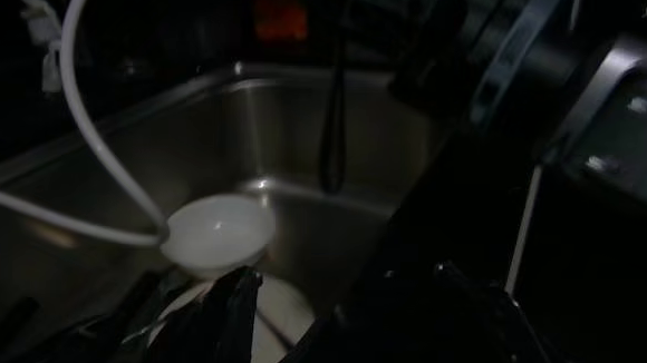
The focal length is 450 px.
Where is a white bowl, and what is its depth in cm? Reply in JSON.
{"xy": [220, 234], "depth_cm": 57.2}
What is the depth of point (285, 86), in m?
0.64
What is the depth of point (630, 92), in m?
0.13
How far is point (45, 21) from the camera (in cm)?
47.2
